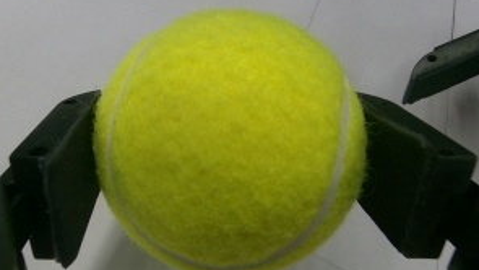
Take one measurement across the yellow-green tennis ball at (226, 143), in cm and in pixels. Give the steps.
True size: about 6.6 cm
Endpoints: (94, 143), (364, 143)
Apparent size = 364 - 94 = 270 px
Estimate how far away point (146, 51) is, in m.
0.085
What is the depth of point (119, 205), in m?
0.089
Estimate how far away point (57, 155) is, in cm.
7.6
